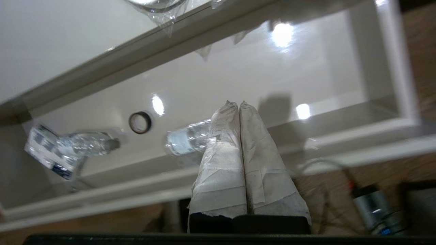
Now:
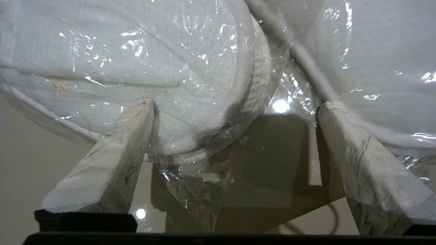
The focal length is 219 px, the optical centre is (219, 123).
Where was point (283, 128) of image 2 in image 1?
out of view
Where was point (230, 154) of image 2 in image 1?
out of view
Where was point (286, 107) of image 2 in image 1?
out of view
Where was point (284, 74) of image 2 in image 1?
out of view
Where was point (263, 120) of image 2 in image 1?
out of view
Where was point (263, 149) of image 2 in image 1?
out of view
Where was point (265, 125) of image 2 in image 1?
out of view
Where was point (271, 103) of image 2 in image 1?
out of view
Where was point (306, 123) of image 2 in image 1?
out of view
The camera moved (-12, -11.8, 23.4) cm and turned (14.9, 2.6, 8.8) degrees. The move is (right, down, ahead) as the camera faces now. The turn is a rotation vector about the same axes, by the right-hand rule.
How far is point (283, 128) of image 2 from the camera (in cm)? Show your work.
Same point in image 1: out of view, so can't triangulate
Depth by eye ≈ 14.0 cm
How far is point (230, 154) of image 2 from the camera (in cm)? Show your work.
Same point in image 1: out of view, so can't triangulate
Depth by eye ≈ 14.3 cm
